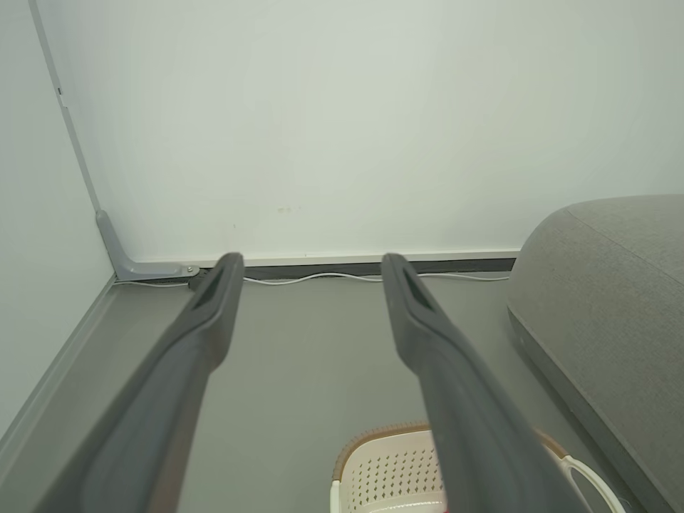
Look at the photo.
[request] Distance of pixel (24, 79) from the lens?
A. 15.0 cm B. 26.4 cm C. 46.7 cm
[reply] C.
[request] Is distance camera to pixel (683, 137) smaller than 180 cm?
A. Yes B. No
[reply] A.
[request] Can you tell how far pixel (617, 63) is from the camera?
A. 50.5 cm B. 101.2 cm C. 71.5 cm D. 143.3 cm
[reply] C.
